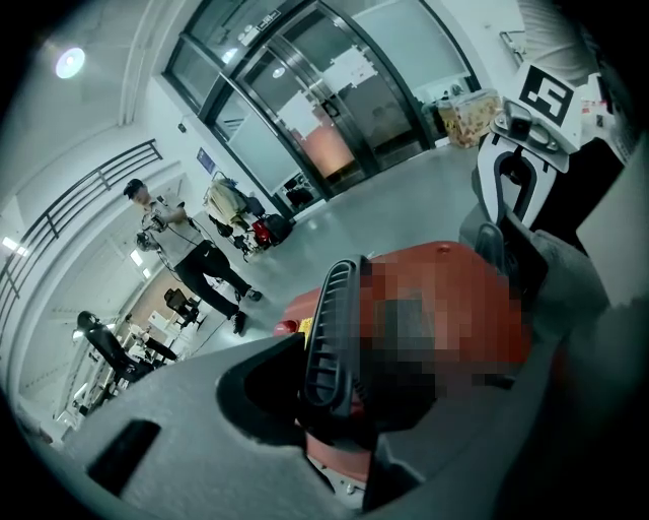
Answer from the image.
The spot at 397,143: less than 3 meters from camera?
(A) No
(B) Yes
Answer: (B)
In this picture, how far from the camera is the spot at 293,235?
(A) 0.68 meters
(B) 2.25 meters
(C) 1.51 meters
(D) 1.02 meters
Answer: (B)
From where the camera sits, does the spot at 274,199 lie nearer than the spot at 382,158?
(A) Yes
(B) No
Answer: (B)
